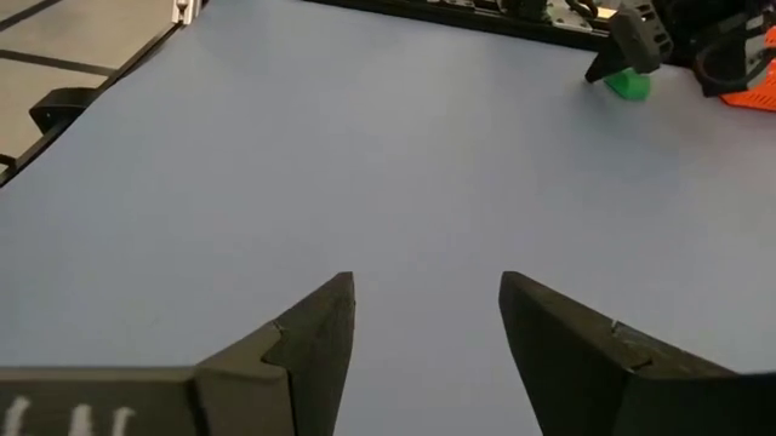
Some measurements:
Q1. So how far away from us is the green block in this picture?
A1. 15.6 inches

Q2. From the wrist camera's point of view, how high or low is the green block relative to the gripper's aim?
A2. up 1.8 inches

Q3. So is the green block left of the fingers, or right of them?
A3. right

